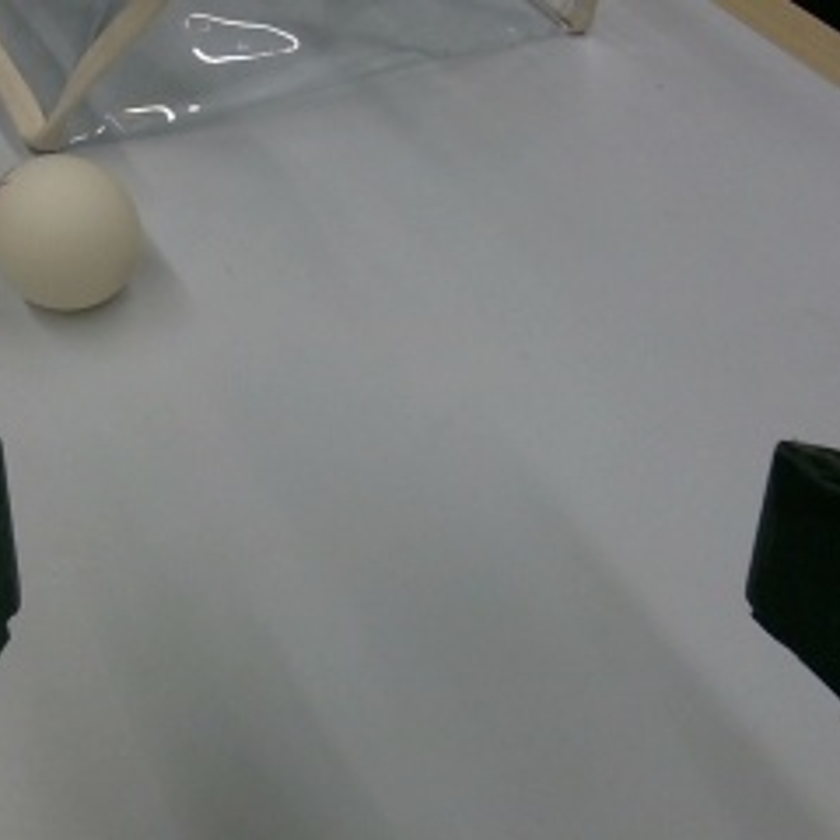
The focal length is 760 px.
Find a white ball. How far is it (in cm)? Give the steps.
Location: (64, 232)
Opposite edges: (64, 155), (64, 309)
Size in pixels = 309 - 155 = 154 px
Physical size ≈ 3.8 cm
Distance from the camera = focal length · physical size / size in pixels = 760 · 3.8 / 154 = 18.8 cm
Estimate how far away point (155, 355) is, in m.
0.20
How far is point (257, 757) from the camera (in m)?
0.15
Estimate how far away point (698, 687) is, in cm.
17.1
